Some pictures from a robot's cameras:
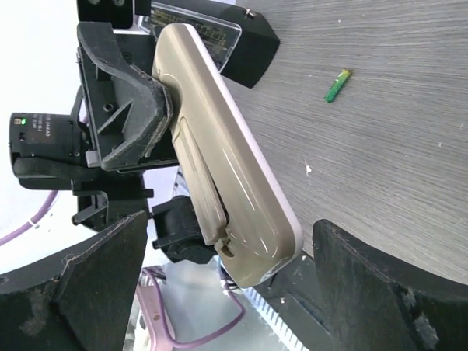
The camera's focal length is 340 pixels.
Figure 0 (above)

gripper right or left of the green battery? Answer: Left.
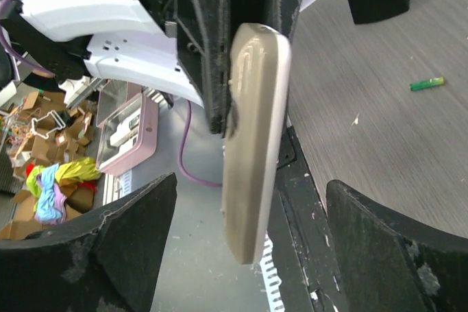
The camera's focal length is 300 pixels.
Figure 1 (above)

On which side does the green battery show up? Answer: Right.
